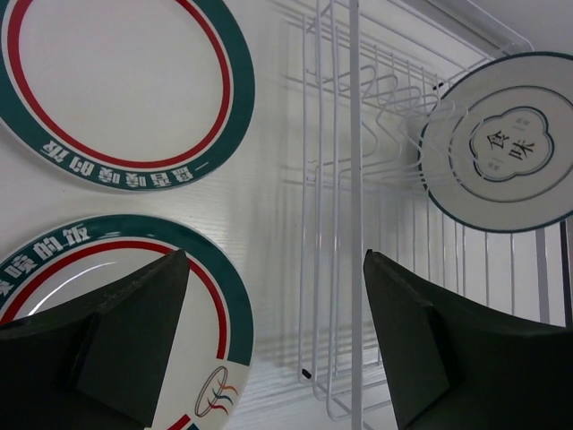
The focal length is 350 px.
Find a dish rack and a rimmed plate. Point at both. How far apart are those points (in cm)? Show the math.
Dish rack: at (371, 91), depth ≈ 43.1 cm
Rimmed plate: at (502, 160), depth ≈ 39.8 cm
Offset in the image plane ≈ 16.9 cm
Depth offset = 43.1 − 39.8 = 3.3 cm
Distance = √(offset in the image plane² + depth offset²) = √(16.9² + 3.3²) = 17.2 cm
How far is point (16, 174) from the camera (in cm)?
23.2
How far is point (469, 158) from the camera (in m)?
0.420
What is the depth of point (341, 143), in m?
0.397
